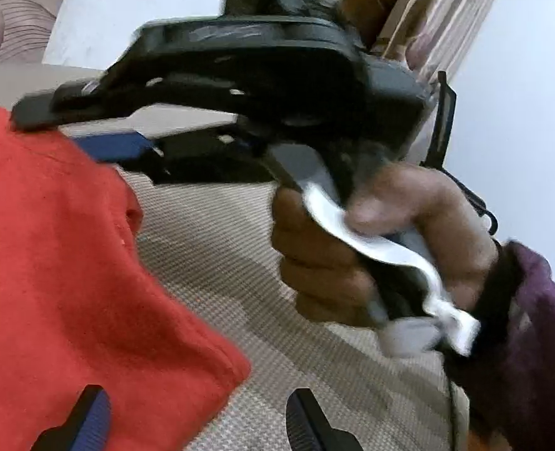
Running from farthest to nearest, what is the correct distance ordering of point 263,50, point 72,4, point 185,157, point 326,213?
1. point 72,4
2. point 185,157
3. point 326,213
4. point 263,50

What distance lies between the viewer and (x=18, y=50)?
38.8cm

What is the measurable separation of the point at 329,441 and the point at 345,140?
0.123 m

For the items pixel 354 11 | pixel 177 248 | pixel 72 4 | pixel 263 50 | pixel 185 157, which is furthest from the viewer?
pixel 354 11

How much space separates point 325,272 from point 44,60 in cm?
49.8

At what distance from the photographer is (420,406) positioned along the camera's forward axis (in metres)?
0.235

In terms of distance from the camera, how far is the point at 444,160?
1.367m

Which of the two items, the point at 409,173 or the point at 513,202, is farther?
the point at 513,202

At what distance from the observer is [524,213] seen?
127.0cm

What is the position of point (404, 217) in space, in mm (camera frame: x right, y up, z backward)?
(52, 5, -153)

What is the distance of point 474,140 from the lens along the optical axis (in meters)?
1.396

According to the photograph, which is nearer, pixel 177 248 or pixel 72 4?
pixel 177 248

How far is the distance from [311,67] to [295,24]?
1.7cm

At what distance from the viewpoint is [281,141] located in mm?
167

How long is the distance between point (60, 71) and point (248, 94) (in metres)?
0.415

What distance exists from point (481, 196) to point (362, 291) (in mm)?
1478

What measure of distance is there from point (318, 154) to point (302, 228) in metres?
0.034

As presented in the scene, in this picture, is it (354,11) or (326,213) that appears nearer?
(326,213)

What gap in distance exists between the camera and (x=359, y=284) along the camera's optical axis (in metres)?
0.160

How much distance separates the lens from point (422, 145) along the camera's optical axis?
1.508m

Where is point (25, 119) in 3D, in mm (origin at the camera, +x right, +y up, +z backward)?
(-103, 50, -134)

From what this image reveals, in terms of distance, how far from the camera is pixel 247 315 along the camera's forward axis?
0.218 m

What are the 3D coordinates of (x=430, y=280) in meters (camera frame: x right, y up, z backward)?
(0.065, -0.021, -0.153)
